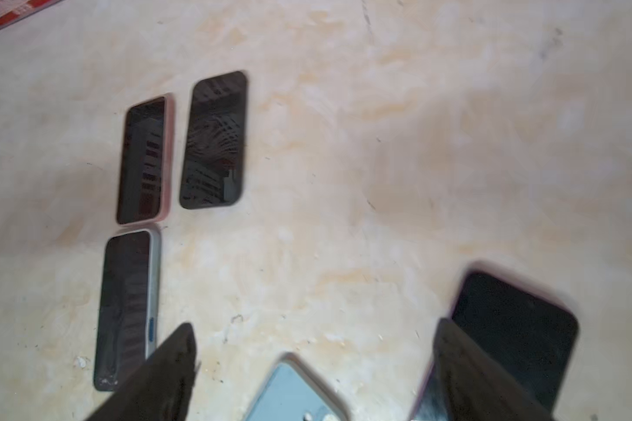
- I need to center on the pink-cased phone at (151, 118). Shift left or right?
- Left.
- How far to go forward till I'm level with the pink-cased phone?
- 0.296 m.
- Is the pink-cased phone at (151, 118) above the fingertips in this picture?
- Yes.
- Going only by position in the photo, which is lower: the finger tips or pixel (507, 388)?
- Pixel (507, 388).
